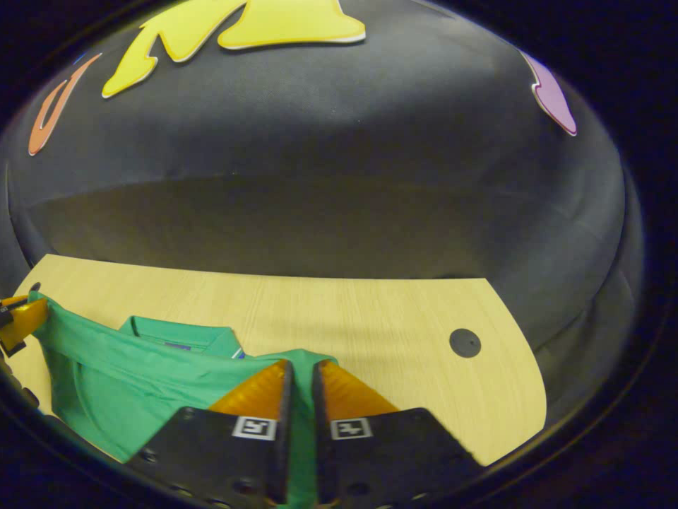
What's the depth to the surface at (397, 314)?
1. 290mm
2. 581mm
1.

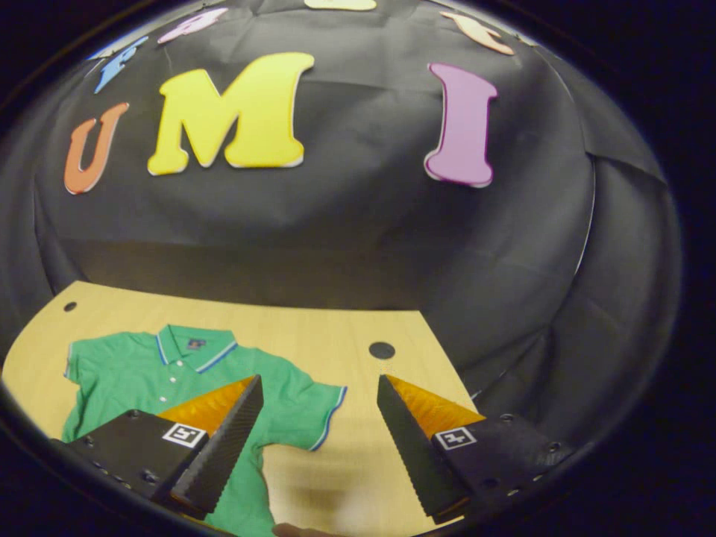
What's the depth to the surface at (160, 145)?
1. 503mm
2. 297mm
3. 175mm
2.

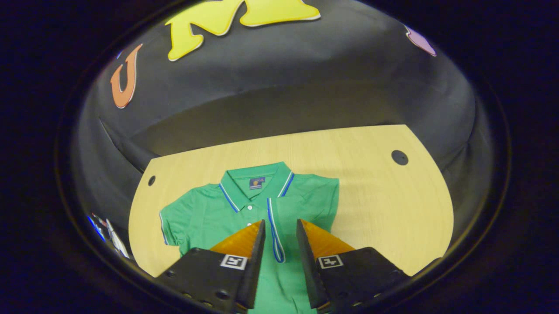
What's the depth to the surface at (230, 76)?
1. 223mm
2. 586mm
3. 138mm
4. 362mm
1.

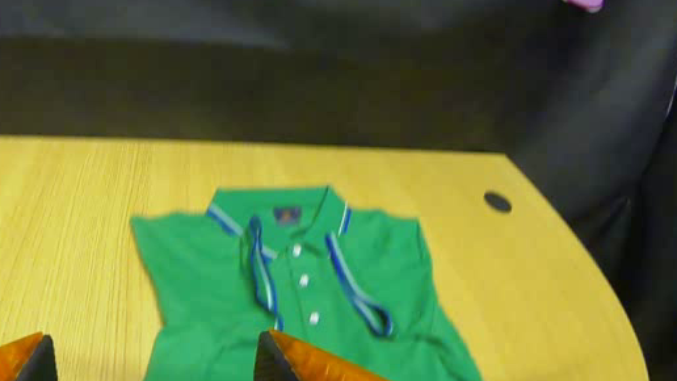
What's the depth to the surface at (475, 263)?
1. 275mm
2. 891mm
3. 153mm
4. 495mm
4.

